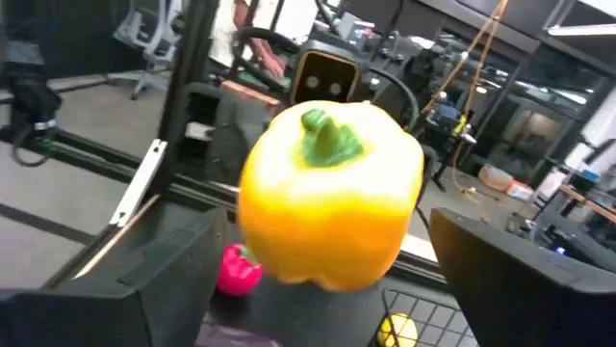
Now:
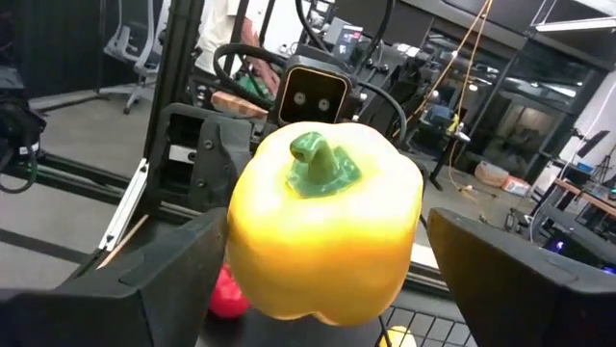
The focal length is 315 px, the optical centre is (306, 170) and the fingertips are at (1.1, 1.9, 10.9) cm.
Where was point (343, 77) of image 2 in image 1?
[355, 62]
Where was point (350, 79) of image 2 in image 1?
[363, 64]
